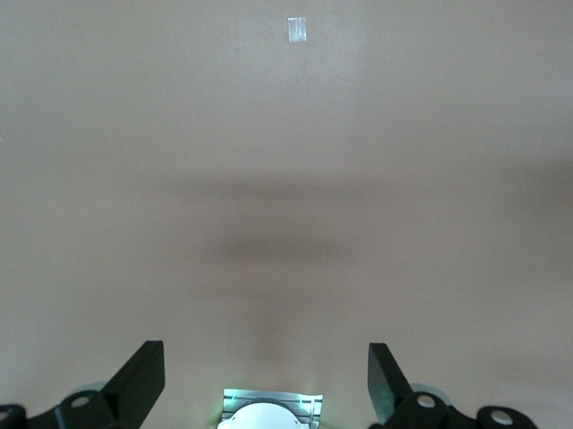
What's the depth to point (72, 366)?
66.9 cm
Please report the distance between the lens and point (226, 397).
68.9 cm
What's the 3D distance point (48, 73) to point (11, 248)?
30.6 cm
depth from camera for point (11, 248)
59.1 cm
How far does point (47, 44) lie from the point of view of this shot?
49.1 cm
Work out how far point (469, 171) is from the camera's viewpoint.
54.0 cm
